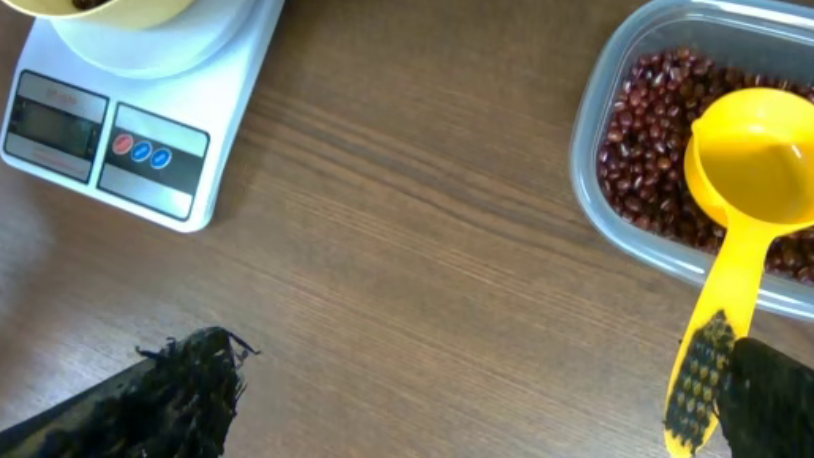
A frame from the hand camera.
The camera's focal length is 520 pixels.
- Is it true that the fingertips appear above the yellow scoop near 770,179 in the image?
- no
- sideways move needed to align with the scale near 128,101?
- 21.7 cm to the left
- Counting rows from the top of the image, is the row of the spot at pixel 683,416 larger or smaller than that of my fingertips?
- larger
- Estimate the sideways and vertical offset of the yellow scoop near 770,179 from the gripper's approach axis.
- 12.9 cm to the right; 2.8 cm down
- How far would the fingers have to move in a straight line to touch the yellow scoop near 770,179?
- 19.1 cm
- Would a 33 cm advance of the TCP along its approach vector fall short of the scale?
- no
